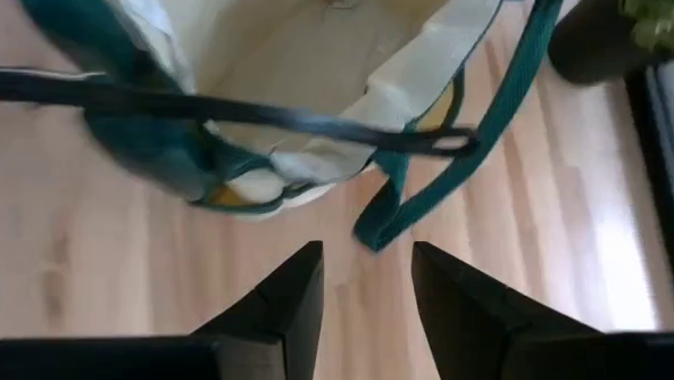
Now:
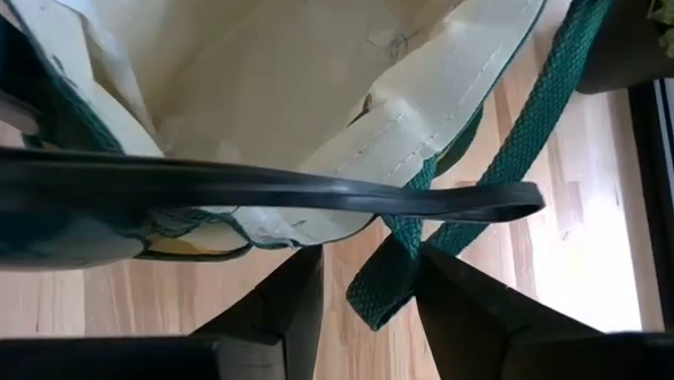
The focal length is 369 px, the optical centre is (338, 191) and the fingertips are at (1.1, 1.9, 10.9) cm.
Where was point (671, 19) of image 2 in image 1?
[634, 14]
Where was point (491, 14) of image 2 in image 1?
[458, 16]
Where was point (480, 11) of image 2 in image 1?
[449, 15]
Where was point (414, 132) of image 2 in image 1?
[400, 106]
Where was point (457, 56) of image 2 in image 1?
[433, 50]
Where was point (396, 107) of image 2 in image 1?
[386, 90]
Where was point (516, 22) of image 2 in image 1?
[477, 21]
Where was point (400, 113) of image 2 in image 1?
[389, 93]
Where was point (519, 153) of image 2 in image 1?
[494, 123]
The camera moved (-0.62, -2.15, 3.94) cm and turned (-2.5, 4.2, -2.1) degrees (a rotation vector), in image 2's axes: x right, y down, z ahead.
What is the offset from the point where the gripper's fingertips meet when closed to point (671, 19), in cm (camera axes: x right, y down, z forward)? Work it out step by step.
Match in image 1: (634, 14)
Lens distortion: small
Corrected for the turn = (634, 14) rotated by (2.5, -4.2, 2.1) degrees = (604, 14)
Parallax in x = 604 - 671 = -67 px
Pixels from centre = 604 - 338 = 266 px
Depth = (focal length * move right - pixels from centre * move ahead) / parallax = (369 * (-0.62) - 266 * 3.94) / (-67) = (-228.78 - 1048.04) / (-67) = -1276.82 / (-67) = 19.1 cm
Right of the camera: about 17.4 cm
Down from the camera: about -9.0 cm
From the fingertips = (right, down, depth) - fingertips = (17.4, -9.0, 19.1) - (1.1, 1.9, 10.9) = (16.3, -10.9, 8.2) cm
If I closed now, would that point be between the fingertips? no
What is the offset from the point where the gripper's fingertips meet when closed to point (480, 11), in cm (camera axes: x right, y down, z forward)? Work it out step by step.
Match in image 1: (449, 15)
Lens distortion: small
Corrected for the turn = (449, 15) rotated by (2.5, -4.2, 2.1) degrees = (429, 2)
Parallax in x = 429 - 480 = -51 px
Pixels from centre = 429 - 338 = 91 px
Depth = (focal length * move right - pixels from centre * move ahead) / parallax = (369 * (-0.62) - 91 * 3.94) / (-51) = (-228.78 - 358.54) / (-51) = -587.32 / (-51) = 11.5 cm
Right of the camera = (x - centre x) * depth / focal length = (480 - 338) * 11.5 / 369 = 4.4 cm
Down from the camera = (y - centre y) * depth / focal length = (11 - 191) * 11.5 / 369 = -5.6 cm
From the fingertips = (right, down, depth) - fingertips = (4.4, -5.6, 11.5) - (1.1, 1.9, 10.9) = (3.3, -7.5, 0.6) cm
If I closed now, would that point be between the fingertips? no
